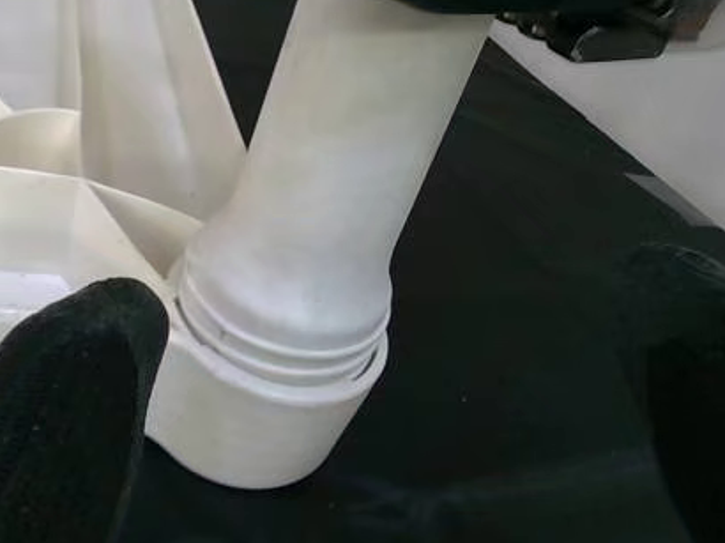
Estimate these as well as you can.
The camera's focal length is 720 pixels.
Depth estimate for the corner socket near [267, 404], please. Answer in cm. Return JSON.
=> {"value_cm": 17.9}
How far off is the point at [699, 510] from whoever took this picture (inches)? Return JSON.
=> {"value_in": 3.2}
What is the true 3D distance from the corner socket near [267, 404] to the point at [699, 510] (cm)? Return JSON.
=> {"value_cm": 11.5}
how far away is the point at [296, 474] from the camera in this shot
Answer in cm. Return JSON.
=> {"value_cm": 20.2}
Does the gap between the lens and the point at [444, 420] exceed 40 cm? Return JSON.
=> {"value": false}
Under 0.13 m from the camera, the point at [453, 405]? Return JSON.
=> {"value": false}
